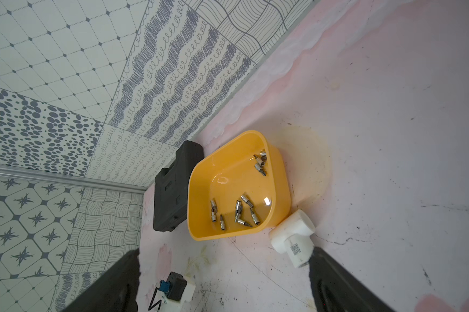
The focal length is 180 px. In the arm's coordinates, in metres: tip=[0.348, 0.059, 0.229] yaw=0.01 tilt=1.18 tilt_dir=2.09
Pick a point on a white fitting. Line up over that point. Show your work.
White fitting: pixel (289, 236)
Going straight down, the gripper lands at: (359, 257)
Error right in the picture ~ -0.067 m
Error up in the picture ~ 0.024 m
Picture right, in the arm's axes = (cos(yaw), sin(yaw)) = (cos(0.01), sin(0.01)) = (1.000, 0.010)
Picture up, in the arm's axes = (-sin(yaw), cos(yaw)) = (-0.010, 1.000)
Move = error right * picture right + error up * picture up = -0.067 * (1.000, 0.010) + 0.024 * (-0.010, 1.000) = (-0.067, 0.023) m
Goal = tip + move = (0.348, 0.059) + (-0.067, 0.023) = (0.281, 0.082) m
Distance to move = sqrt((-0.067)**2 + 0.023**2) = 0.071 m
Lined up before moving (within 0.02 m)? 0.071 >= 0.02, so no
